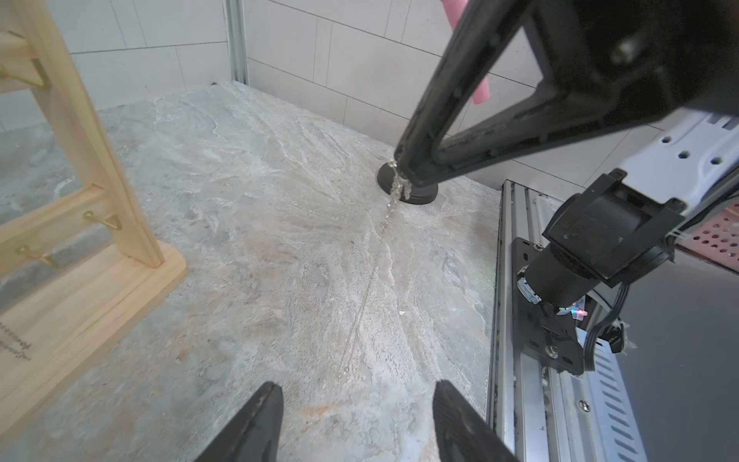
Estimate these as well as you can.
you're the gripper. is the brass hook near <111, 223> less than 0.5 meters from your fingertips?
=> Yep
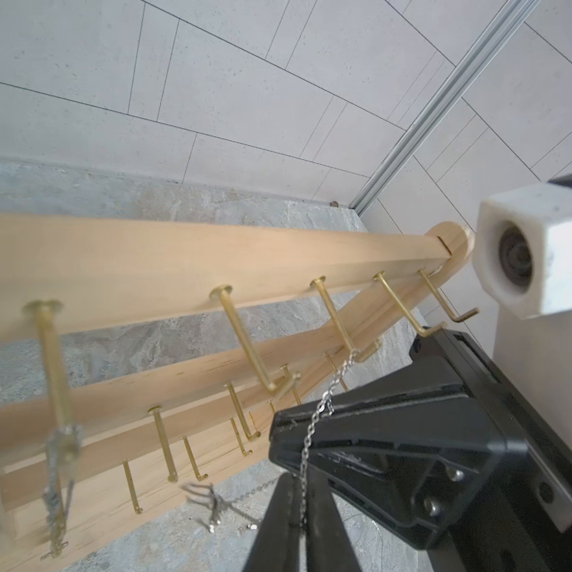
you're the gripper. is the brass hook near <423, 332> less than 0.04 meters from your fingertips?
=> Nope
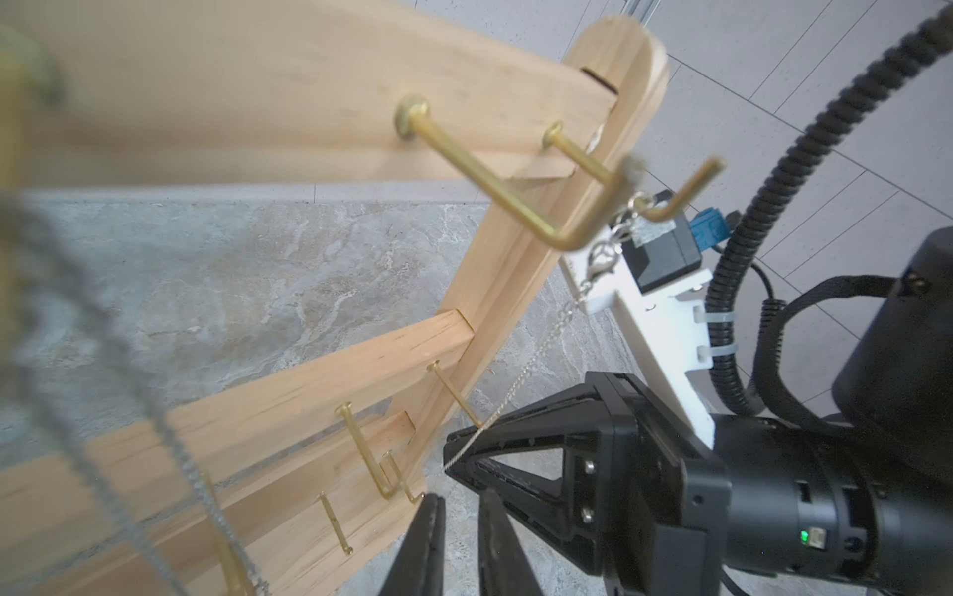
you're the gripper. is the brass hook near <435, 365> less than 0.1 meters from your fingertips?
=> Yep
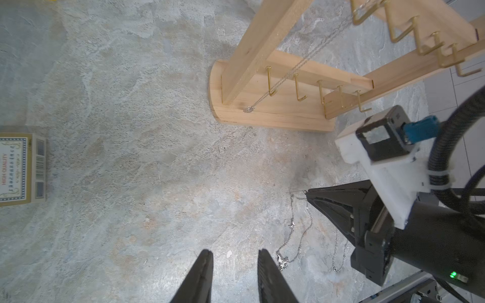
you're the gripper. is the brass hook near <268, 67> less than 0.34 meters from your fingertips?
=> Yep
